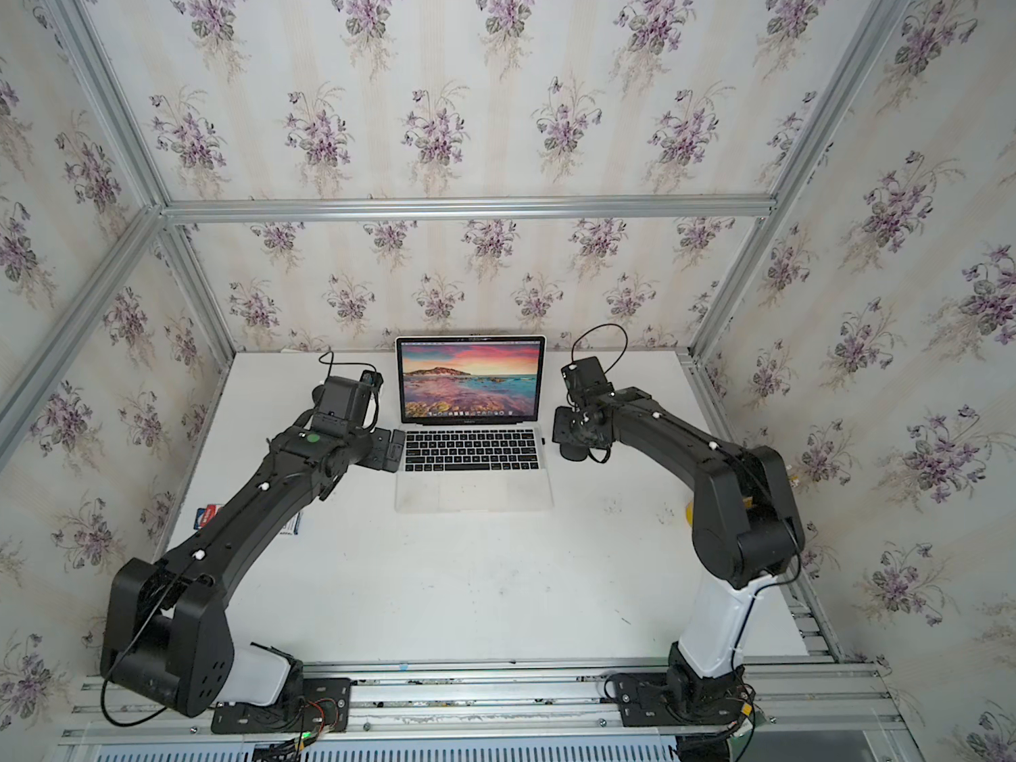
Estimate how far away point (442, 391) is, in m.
1.040
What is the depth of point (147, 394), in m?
0.953
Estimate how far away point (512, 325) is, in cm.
123.4
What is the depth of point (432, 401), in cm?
105.2
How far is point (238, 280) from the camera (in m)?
1.116
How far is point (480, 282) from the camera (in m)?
1.136
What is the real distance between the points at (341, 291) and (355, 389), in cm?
55.9
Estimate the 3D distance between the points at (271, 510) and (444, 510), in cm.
48.8
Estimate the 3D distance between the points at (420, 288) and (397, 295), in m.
0.057
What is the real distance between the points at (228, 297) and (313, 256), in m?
0.240
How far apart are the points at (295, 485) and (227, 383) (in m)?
0.726
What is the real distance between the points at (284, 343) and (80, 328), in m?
0.538
